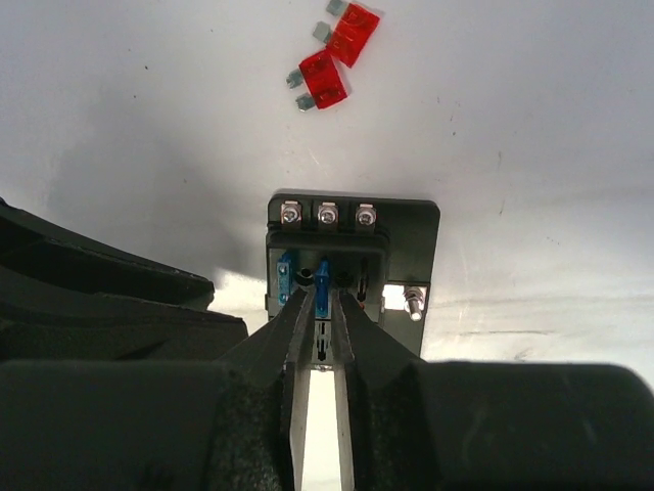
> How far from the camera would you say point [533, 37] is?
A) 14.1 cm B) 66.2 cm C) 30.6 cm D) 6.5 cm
A)
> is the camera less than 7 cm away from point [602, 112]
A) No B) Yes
A)
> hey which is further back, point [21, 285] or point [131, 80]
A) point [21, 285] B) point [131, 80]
B)
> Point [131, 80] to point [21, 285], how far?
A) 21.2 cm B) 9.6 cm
B)
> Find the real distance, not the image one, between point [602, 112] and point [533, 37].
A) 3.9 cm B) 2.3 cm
A)
